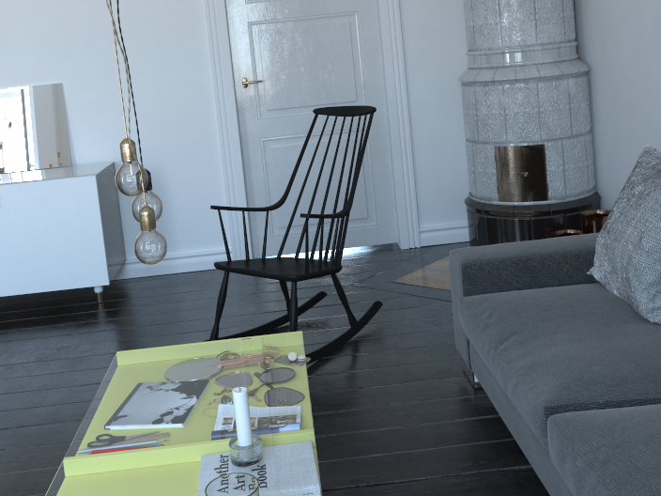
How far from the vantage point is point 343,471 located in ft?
8.81

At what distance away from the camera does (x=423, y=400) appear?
3117 millimetres

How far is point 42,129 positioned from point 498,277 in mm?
3066

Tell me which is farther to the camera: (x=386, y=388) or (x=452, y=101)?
(x=452, y=101)

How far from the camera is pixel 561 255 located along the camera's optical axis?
3063 millimetres

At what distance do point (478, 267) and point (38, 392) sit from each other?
6.19ft

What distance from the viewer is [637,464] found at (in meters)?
1.83

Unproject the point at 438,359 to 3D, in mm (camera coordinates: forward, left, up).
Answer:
(3478, -439, -443)

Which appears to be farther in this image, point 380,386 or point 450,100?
point 450,100

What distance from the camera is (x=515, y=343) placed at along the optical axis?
260cm

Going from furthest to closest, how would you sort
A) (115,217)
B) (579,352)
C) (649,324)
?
1. (115,217)
2. (649,324)
3. (579,352)

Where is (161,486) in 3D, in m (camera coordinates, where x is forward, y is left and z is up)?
(9.43, 1.85, -2.56)

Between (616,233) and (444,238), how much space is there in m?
2.48

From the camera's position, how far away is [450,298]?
4.21m

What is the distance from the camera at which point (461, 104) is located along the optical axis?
5056 millimetres

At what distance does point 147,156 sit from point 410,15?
182 cm

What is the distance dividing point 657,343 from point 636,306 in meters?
0.22

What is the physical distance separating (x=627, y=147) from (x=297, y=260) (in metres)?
1.80

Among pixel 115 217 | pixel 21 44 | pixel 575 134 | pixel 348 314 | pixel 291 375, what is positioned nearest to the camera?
pixel 348 314

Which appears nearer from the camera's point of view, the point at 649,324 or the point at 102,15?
the point at 649,324

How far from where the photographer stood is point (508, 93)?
441cm

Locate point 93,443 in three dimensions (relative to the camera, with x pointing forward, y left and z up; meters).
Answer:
(8.62, 2.39, -1.95)

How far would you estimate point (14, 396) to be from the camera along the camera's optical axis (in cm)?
350
